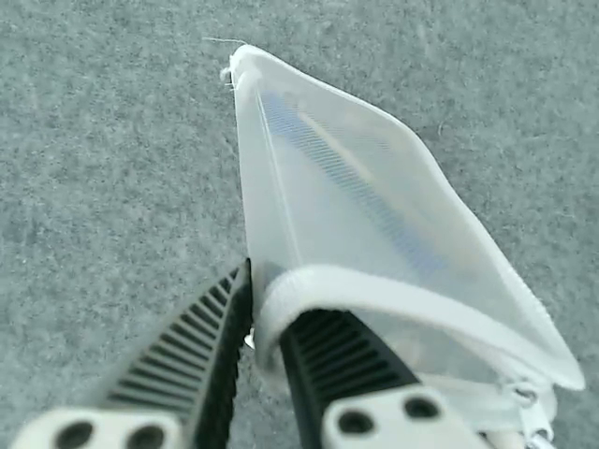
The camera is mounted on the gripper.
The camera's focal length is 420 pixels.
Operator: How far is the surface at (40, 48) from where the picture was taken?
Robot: 26.1 cm
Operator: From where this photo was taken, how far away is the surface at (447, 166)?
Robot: 29.0 cm
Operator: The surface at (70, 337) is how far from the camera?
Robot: 24.2 cm
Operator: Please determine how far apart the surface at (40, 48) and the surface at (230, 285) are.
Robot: 23.7 cm
